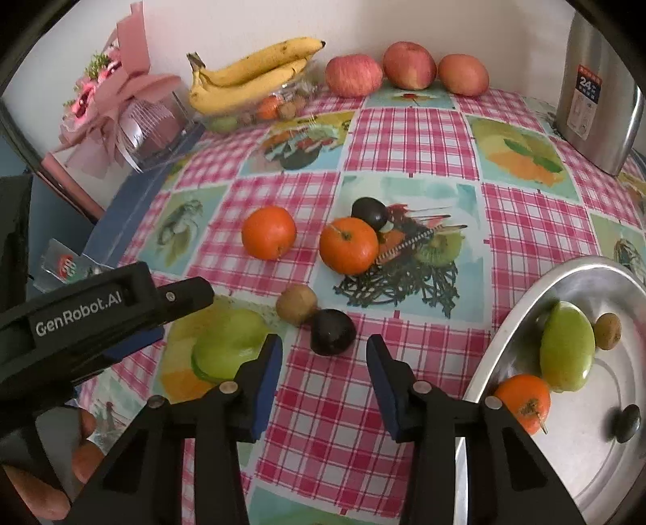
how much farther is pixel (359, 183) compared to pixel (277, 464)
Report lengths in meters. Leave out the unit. 0.077
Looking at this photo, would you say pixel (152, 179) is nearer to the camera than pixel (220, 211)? No
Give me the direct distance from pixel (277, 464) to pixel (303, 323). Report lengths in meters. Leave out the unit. 0.095
